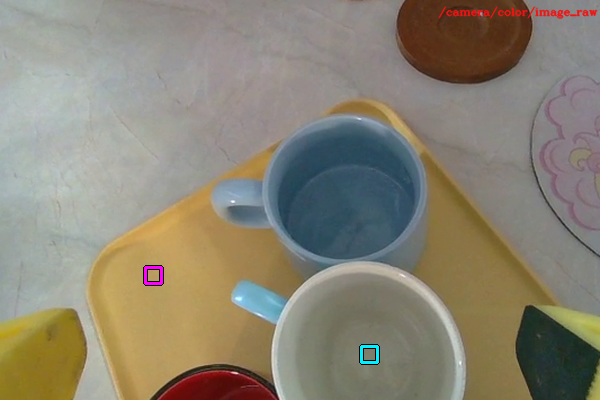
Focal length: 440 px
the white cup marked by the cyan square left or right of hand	right
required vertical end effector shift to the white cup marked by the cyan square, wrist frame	0.157 meters down
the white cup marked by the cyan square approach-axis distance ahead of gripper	0.128 meters
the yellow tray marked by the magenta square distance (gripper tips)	0.265 meters
